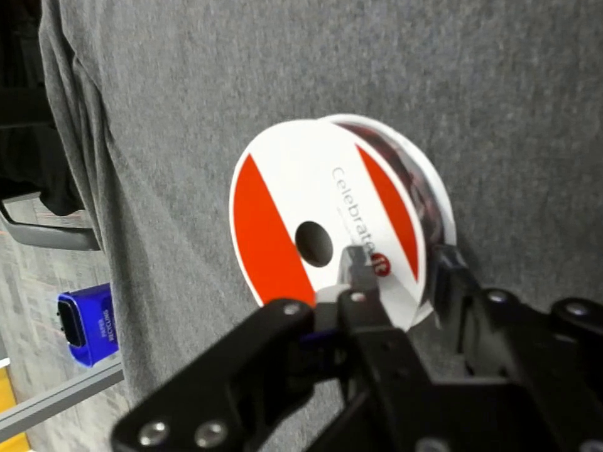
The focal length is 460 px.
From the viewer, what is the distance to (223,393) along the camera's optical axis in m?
0.090

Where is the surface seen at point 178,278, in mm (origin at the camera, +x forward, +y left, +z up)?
(317, 84, -36)

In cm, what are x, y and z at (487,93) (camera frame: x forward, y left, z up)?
(15.1, -6.2, 4.4)

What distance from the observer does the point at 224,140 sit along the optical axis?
24.8 centimetres

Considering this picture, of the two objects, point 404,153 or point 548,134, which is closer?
point 548,134

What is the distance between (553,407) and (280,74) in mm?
175

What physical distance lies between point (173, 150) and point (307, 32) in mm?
124

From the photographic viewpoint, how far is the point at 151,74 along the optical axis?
279mm

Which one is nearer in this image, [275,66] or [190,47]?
[275,66]

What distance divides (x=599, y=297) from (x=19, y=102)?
344mm

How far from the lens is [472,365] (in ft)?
0.440

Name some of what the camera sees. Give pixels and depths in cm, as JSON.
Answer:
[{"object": "round red-and-white roll", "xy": [273, 244], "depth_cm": 19.8}]

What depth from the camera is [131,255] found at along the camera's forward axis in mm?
355

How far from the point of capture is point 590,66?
0.130 meters

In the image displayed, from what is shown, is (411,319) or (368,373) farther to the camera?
(411,319)

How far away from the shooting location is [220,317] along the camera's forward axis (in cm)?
29.4

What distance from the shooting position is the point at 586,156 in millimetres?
136

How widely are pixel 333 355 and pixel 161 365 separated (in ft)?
0.937
